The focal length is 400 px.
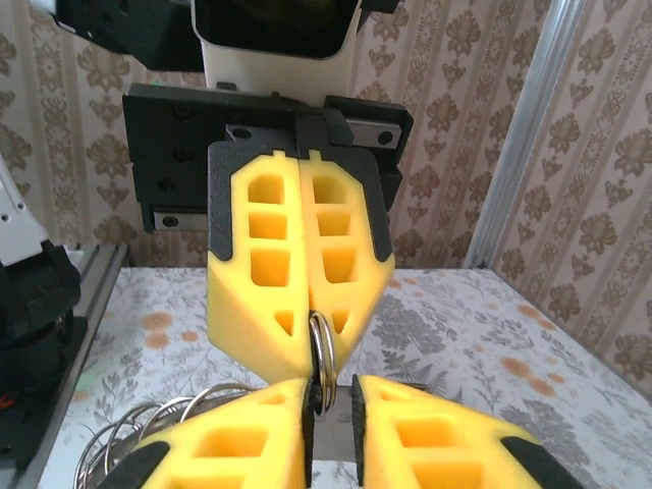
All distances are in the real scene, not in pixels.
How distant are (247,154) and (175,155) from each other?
0.03 metres

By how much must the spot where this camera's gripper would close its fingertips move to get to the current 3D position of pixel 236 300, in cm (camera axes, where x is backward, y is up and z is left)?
(-0.3, 2.2, 2.3)

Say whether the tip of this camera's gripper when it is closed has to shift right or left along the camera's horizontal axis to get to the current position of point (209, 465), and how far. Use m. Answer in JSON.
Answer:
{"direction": "left", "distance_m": 0.019}

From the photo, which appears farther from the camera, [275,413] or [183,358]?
[183,358]

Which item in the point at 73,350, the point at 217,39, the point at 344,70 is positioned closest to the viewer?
the point at 217,39

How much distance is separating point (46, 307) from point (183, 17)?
0.976 ft

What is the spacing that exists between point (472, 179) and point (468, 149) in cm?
6.8

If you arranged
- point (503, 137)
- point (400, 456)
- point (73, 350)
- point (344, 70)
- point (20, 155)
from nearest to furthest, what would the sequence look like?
1. point (400, 456)
2. point (344, 70)
3. point (73, 350)
4. point (20, 155)
5. point (503, 137)

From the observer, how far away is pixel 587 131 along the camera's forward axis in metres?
0.68

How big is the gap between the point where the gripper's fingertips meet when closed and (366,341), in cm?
47.6

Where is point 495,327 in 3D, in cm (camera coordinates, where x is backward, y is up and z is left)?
(-63.9, -13.4, -26.9)

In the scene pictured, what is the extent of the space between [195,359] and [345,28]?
1.443 ft

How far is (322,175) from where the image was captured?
119mm

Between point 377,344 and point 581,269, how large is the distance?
1.320 feet

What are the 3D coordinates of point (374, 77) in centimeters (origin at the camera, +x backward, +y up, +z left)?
(-68.2, 28.6, -7.8)

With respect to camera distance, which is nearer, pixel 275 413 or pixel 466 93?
pixel 275 413

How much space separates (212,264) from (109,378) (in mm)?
417

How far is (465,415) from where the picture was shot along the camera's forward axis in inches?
2.75

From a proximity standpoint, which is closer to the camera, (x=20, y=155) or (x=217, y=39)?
(x=217, y=39)

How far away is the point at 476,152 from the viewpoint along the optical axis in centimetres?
80.1

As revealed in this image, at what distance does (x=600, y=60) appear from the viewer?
65.8cm

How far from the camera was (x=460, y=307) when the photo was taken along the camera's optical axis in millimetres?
680

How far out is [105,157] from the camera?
0.63m

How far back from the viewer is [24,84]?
556 millimetres

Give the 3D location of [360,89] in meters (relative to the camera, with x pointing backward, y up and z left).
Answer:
(-0.685, 0.268, -0.054)

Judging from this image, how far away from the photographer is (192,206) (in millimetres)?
152

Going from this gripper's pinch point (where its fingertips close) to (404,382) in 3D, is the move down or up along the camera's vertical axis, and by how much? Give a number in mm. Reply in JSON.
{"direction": "down", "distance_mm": 137}
